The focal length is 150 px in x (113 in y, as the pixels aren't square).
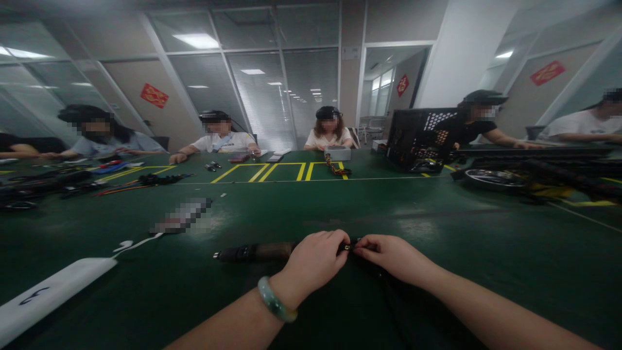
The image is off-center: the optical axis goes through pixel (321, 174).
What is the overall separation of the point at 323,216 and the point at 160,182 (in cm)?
78.8

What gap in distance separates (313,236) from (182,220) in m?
0.409

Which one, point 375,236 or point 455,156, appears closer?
point 375,236

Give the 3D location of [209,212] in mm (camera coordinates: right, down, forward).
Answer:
(-353, 160, 472)

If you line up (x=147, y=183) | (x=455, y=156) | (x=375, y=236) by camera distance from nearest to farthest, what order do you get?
(x=375, y=236) → (x=147, y=183) → (x=455, y=156)

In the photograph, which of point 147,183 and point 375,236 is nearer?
point 375,236

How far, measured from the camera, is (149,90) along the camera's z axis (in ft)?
7.959

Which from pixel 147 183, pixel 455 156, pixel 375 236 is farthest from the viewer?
pixel 455 156

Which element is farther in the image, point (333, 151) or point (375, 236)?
point (333, 151)

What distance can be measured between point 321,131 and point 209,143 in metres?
0.977

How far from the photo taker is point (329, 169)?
78.8 centimetres

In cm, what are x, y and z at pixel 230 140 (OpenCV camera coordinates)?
(-79.5, -38.3, 130.6)

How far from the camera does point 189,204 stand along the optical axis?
478 millimetres

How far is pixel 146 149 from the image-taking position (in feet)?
4.746

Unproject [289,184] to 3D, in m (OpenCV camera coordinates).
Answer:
(-0.137, 0.061, 0.644)

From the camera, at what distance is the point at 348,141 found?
50.56 inches

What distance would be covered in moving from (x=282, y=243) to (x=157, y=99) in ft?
13.651

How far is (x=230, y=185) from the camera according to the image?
26.00 inches

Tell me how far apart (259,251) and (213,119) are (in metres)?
1.341

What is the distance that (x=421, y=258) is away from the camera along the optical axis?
24.1cm

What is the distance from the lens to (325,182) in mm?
624

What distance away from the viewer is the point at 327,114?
1.196 metres

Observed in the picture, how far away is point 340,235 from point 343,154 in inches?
27.43
